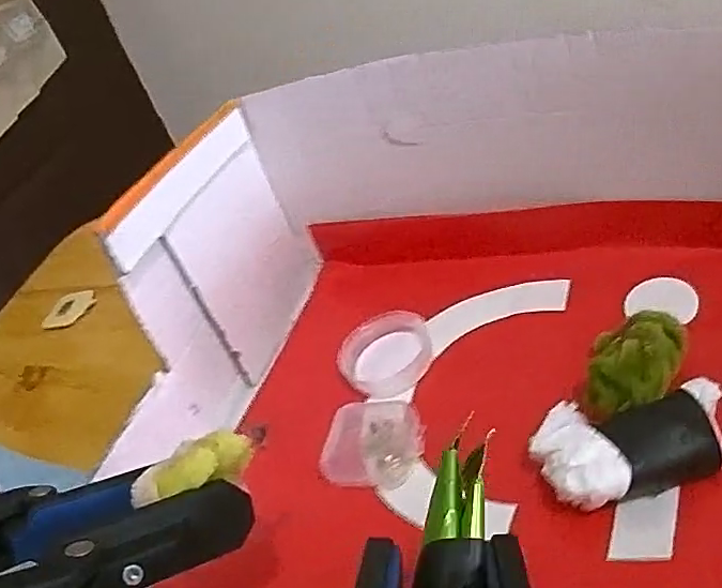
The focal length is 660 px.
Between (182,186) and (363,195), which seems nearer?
(182,186)

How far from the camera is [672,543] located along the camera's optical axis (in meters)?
0.18

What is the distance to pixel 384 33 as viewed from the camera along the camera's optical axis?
4.186 ft

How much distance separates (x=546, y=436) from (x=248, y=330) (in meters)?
0.16

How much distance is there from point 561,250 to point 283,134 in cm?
14.5

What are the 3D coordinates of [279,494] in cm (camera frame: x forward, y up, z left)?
(25.4, -7.9, 3.3)

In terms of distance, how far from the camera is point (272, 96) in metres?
0.31

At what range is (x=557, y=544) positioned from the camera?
0.19m

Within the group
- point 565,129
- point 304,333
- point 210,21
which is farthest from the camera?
point 210,21

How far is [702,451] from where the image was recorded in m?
0.18

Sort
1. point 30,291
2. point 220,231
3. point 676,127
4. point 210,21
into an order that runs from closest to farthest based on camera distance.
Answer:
point 676,127 → point 220,231 → point 30,291 → point 210,21

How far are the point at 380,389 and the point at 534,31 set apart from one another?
3.522 feet

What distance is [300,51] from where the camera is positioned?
138.0 cm

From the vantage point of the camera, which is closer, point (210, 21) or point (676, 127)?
point (676, 127)

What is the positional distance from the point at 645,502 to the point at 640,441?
0.02 metres

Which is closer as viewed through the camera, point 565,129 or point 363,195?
point 565,129

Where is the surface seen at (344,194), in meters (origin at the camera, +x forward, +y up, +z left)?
(0.331, 0.050, 0.008)

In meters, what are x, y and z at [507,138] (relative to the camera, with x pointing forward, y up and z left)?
(0.281, 0.069, -0.063)

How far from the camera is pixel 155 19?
1.44 metres

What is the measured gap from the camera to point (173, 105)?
1.61m

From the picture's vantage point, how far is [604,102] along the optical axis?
0.25 m

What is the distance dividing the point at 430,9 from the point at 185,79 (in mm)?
655

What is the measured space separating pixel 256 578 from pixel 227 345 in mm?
116
